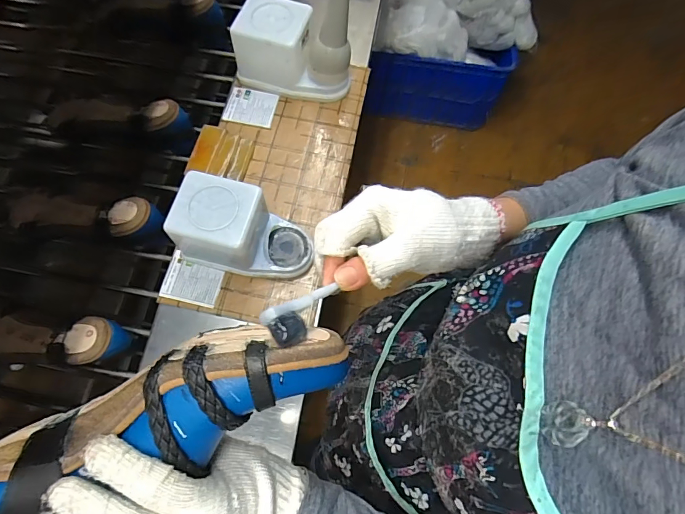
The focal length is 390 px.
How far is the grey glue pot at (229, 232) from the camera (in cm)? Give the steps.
Endpoints: (165, 217), (313, 256)
Real span ~ 21.5 cm
Span in pixels = sqrt((313 - 165)**2 + (256 - 217)**2) = 153 px
Depth = focal length * real span / span in pixels = 390 * 21.5 / 153 = 54.8 cm
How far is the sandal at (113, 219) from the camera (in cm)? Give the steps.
Endpoints: (8, 214), (163, 224)
Real span ~ 25.0 cm
Span in pixels = sqrt((163 - 8)**2 + (224 - 214)**2) = 155 px
Depth = focal length * real span / span in pixels = 390 * 25.0 / 155 = 62.9 cm
